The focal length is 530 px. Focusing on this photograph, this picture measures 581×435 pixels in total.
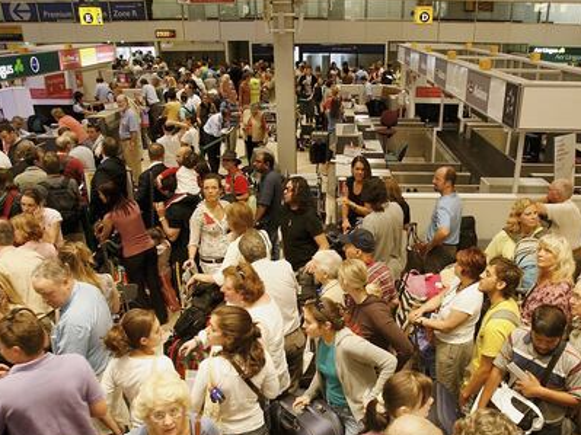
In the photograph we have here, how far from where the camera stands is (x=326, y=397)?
311cm

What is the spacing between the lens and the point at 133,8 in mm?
15915

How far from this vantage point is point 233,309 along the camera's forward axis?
271 centimetres

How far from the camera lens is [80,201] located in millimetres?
6301

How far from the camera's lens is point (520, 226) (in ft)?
13.5

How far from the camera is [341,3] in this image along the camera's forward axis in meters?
19.5

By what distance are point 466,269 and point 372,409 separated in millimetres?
1277

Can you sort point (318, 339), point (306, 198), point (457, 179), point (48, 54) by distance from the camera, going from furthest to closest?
point (48, 54) > point (457, 179) > point (306, 198) > point (318, 339)

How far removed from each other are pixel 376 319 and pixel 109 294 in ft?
6.73

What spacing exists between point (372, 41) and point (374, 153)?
9.68 m

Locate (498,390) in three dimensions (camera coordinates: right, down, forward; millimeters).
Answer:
(1101, 912, 2629)

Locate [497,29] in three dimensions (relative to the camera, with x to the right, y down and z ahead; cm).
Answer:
(625, -558, 1604)

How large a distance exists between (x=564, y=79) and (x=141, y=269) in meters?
7.02

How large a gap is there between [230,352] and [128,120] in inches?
378

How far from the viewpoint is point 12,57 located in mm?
9869

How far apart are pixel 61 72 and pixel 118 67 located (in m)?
9.15

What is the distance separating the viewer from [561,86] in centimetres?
547

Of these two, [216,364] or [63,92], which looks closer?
[216,364]

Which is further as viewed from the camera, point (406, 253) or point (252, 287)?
point (406, 253)

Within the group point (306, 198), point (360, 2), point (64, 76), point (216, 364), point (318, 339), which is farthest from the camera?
point (360, 2)

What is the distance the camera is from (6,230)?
13.5 ft

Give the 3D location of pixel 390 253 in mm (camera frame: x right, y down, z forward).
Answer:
(932, 340, 4775)

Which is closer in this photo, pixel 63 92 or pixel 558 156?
pixel 558 156
